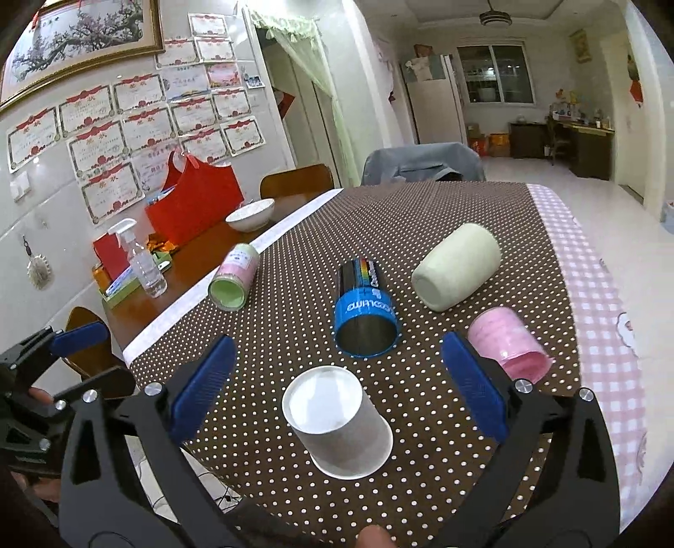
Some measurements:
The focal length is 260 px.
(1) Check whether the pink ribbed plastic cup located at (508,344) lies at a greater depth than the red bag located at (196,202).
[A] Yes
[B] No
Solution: B
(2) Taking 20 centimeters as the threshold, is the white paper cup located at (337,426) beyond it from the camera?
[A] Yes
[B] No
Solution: B
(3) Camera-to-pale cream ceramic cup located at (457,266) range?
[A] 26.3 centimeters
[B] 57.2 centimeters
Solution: A
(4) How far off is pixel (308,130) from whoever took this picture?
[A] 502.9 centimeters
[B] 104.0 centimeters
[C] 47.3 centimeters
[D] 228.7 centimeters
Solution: D
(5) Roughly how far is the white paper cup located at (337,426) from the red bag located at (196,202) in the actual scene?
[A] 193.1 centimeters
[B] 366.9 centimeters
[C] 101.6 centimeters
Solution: C
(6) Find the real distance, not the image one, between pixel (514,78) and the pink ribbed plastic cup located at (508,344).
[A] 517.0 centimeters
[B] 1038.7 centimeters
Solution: A
